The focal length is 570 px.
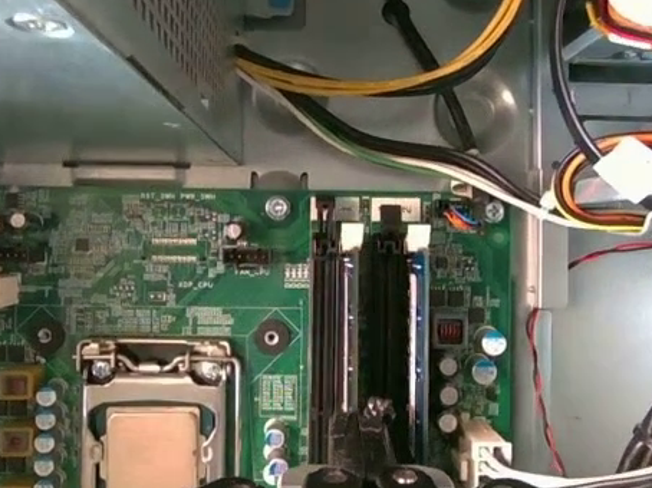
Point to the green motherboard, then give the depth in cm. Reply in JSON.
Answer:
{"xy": [181, 269], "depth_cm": 19.0}

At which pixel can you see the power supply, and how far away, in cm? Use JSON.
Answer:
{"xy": [9, 53], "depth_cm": 7.2}

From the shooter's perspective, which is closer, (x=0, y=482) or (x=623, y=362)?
(x=0, y=482)

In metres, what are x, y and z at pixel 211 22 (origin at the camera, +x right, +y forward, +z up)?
(-0.028, 0.136, 0.054)

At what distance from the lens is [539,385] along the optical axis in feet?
0.661

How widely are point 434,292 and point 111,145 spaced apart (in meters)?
0.108

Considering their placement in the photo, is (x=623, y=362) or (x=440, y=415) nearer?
(x=440, y=415)

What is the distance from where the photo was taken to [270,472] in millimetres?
191

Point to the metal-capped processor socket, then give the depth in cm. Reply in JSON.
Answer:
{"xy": [158, 454], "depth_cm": 18.5}

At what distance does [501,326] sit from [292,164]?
90mm

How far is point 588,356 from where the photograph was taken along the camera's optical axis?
0.209 meters

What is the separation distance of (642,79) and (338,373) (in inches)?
5.79

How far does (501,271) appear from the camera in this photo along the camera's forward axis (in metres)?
0.194

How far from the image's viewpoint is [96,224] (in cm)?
18.9

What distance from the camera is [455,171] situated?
0.610 feet

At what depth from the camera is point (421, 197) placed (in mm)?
178

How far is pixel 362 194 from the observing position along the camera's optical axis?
17.8 centimetres

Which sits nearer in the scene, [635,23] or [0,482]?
[635,23]

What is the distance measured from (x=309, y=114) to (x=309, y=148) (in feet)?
0.058

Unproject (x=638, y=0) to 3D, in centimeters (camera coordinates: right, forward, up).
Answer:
(7.5, 13.4, 5.9)
